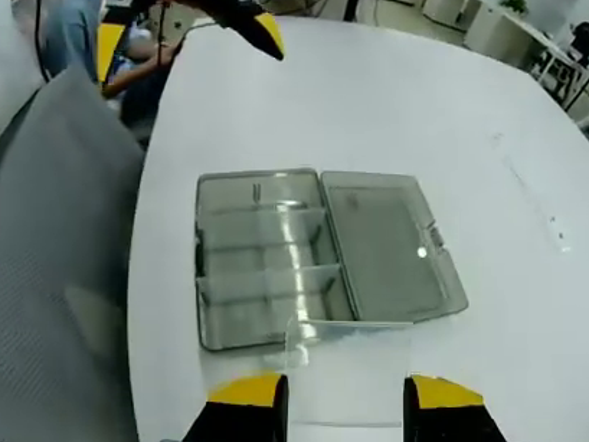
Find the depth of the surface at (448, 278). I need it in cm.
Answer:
I'd say 26.6 cm.
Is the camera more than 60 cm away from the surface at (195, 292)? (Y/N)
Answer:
N.
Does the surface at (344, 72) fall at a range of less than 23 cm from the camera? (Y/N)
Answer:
N.
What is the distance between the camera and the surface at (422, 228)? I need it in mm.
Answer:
Roughly 299 mm.
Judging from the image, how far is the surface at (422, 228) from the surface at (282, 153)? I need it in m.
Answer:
0.189 m
